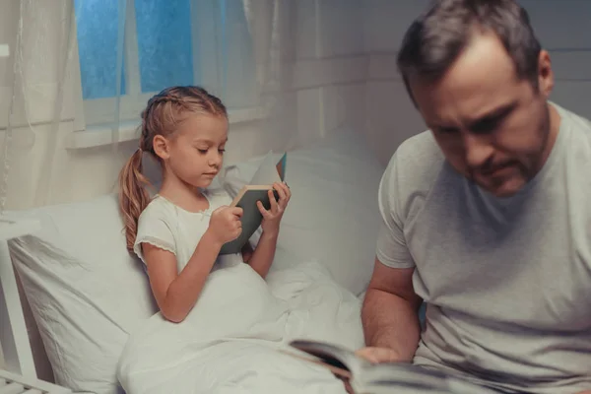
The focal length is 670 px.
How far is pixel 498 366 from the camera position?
0.98 meters

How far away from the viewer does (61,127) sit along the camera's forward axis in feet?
4.15

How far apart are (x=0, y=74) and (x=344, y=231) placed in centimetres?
85

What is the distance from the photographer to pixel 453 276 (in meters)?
1.01

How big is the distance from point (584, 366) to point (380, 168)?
1077 millimetres

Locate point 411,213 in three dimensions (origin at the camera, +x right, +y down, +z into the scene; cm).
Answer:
(18, 3, 106)

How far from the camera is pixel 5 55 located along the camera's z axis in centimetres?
114

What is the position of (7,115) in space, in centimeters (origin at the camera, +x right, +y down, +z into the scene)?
(-50, -14, 116)

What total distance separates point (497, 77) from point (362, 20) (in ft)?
5.22

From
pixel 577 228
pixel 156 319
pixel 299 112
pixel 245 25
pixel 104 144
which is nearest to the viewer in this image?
pixel 577 228

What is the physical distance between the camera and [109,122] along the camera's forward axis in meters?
1.35

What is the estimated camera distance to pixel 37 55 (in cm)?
119

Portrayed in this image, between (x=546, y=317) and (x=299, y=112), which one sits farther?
(x=299, y=112)

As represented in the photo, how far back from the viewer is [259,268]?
134 cm

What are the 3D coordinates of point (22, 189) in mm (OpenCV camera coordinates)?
(-493, -13, 1205)

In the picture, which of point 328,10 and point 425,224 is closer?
point 425,224

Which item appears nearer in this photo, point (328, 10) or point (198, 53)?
point (198, 53)

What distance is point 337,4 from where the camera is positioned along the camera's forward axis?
2158 millimetres

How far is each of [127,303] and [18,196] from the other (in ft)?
0.91

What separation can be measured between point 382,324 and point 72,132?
685mm

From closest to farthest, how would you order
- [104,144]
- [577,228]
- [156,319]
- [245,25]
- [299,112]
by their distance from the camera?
[577,228] < [156,319] < [104,144] < [245,25] < [299,112]

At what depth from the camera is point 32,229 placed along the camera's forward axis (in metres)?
1.01

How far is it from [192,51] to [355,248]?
61 centimetres
